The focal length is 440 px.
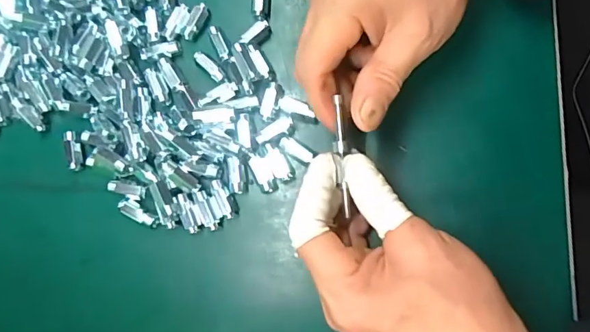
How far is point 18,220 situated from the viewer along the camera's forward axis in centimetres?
33.0

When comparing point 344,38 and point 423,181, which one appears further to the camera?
point 423,181

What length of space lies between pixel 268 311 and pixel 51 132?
202 mm

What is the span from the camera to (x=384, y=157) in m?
0.291

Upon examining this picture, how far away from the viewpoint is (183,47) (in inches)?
12.77

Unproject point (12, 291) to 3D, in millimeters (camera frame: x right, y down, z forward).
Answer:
(-194, 86, 323)

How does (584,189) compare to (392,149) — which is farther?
(584,189)

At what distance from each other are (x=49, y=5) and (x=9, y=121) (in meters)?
0.090

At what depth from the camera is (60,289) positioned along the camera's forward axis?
31.8cm

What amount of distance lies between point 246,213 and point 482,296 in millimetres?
157

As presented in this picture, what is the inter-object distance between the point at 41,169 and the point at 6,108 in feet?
0.174

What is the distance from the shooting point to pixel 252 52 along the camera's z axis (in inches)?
12.16

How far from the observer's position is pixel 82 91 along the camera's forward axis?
322 millimetres

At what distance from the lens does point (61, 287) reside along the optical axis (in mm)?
318

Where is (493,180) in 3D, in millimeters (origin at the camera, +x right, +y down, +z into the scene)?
(126, 9, 275)

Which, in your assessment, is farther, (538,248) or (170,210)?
(170,210)

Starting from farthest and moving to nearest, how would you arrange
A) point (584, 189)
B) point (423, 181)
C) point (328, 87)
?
point (584, 189) → point (423, 181) → point (328, 87)

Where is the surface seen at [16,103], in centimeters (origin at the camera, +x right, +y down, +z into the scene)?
(-19.6, -4.5, 32.3)

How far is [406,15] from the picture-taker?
232 millimetres

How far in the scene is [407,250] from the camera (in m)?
0.224

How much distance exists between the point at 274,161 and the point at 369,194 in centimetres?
7.8

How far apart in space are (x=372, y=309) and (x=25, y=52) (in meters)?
0.300

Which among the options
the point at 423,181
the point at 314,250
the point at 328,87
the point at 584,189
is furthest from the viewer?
the point at 584,189
